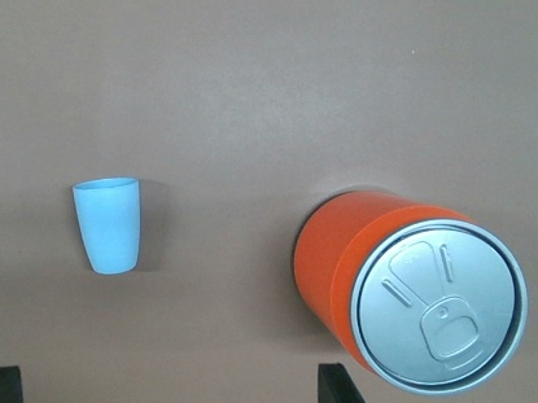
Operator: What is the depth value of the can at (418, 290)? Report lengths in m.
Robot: ~0.451m
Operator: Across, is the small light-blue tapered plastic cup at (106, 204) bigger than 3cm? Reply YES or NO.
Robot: YES
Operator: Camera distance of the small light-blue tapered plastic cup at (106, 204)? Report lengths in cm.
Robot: ~57.5cm
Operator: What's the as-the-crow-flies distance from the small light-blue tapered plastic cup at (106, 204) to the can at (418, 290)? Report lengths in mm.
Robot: ~337mm
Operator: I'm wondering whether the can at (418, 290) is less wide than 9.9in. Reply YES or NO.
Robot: YES
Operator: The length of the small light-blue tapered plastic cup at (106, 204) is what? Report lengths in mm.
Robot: ~120mm
